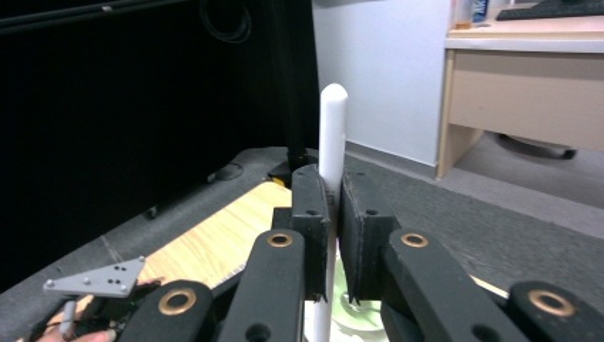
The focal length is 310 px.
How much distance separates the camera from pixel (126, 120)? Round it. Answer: 4 ft
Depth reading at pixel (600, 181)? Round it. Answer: 5 ft
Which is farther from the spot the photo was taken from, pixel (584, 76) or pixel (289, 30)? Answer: pixel (289, 30)
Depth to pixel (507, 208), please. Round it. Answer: 4 ft
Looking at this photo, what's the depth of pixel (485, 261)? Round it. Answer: 4 ft
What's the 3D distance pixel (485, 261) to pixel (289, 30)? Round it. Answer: 4 ft
